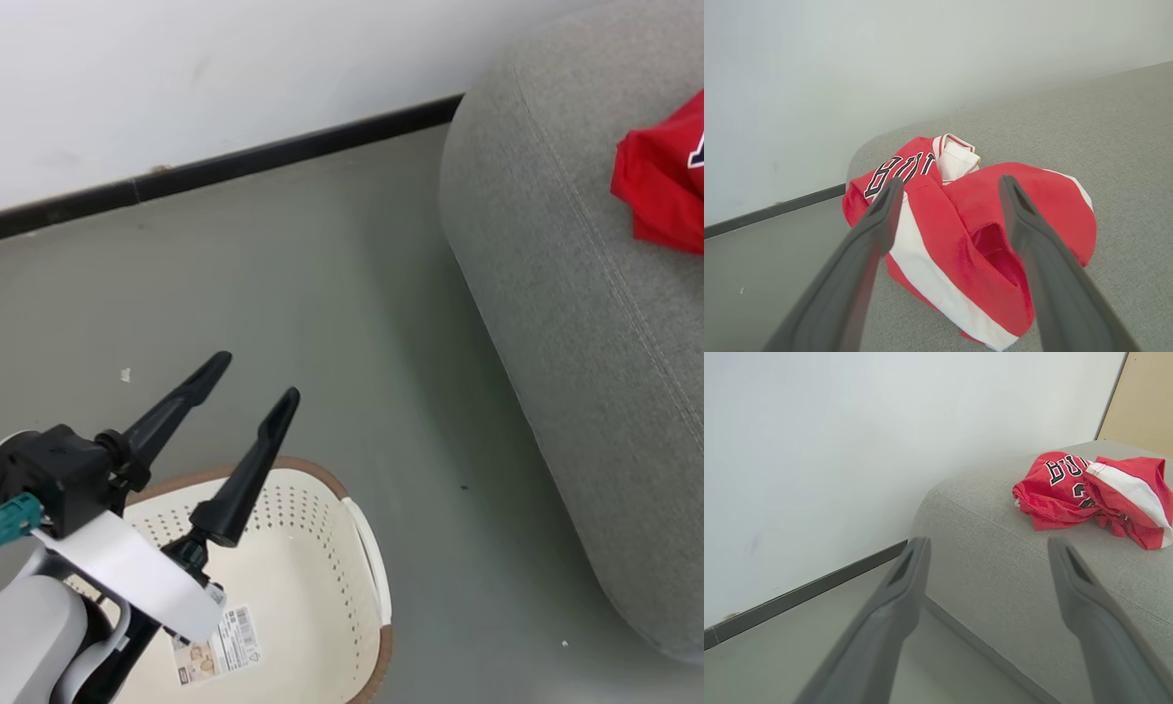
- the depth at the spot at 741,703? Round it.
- 55 centimetres
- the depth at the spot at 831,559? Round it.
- 74 centimetres
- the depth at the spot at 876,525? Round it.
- 78 centimetres
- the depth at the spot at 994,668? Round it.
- 61 centimetres
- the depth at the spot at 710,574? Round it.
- 57 centimetres
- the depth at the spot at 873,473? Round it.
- 69 centimetres
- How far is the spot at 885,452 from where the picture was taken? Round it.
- 69 centimetres
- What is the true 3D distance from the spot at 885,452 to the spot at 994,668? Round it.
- 52 centimetres
